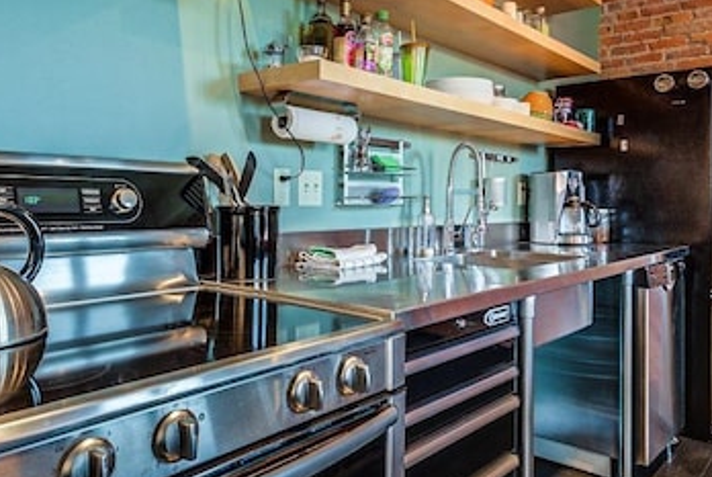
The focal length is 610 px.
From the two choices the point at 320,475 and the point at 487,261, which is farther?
the point at 487,261

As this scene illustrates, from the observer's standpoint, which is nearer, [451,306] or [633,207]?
[451,306]

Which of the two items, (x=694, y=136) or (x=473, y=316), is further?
(x=694, y=136)

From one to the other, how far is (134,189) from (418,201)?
4.64ft

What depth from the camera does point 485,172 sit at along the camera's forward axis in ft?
9.94

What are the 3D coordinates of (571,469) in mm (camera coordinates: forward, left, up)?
(2595, -846, -915)

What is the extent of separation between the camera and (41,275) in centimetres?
117

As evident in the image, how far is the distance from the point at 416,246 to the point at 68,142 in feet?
4.71

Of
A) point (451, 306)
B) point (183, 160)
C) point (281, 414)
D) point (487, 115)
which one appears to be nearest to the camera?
point (281, 414)

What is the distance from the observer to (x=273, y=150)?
188 cm

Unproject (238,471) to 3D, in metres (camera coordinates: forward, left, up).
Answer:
(0.85, 0.17, -0.32)

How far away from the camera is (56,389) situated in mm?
714

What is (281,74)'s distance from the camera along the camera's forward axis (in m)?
1.67

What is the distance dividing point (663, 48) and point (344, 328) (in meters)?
3.47

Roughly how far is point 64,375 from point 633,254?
223 centimetres

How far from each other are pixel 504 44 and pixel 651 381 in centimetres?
147

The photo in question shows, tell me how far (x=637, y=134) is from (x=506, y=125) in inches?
37.5

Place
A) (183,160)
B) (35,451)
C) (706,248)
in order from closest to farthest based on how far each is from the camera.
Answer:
(35,451) < (183,160) < (706,248)

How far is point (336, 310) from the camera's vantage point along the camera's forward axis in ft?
4.06

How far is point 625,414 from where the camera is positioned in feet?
7.86

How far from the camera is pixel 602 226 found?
10.3 ft

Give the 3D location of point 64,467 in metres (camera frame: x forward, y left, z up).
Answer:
(0.64, 0.31, -0.24)

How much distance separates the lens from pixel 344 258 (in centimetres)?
177
